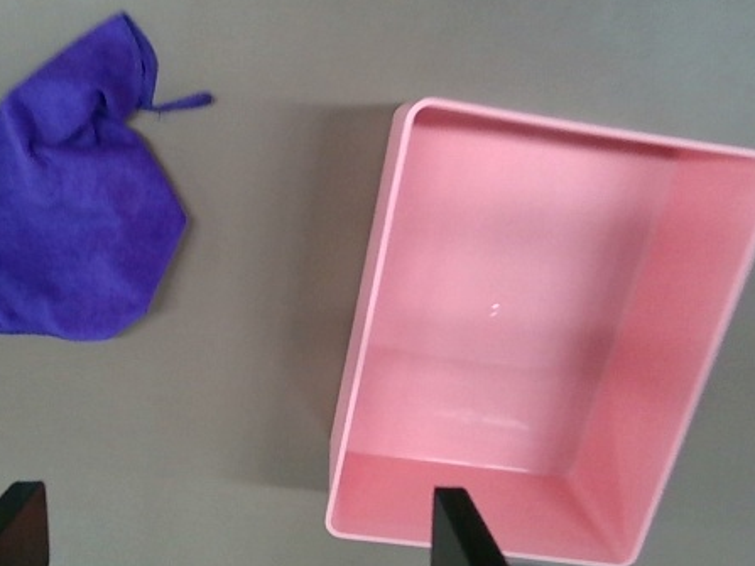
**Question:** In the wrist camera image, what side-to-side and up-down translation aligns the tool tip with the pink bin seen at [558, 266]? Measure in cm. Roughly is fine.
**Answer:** 23 centimeters to the right and 1 centimeter up

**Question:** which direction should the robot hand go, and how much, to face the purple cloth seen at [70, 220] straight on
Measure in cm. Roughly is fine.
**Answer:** 15 centimeters to the left and 5 centimeters up

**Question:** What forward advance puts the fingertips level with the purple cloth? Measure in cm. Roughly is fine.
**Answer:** 34 centimeters

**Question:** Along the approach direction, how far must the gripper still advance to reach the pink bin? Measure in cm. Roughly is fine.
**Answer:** 36 centimeters

